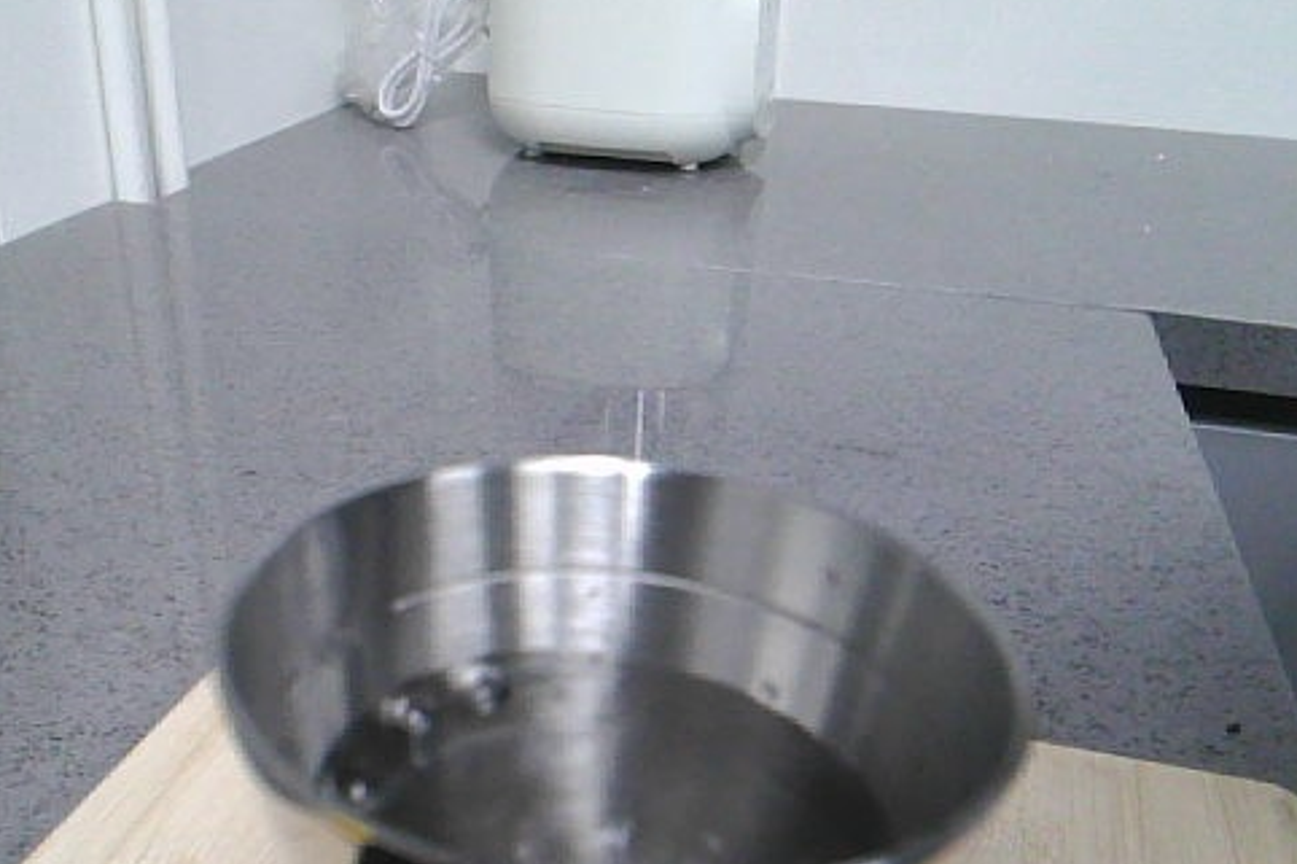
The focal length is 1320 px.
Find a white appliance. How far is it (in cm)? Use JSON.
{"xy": [606, 68], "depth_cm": 95.2}
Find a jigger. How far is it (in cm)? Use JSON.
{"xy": [622, 720], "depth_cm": 9.9}
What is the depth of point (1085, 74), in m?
1.209
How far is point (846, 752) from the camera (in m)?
0.095
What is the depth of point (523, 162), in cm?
99.9
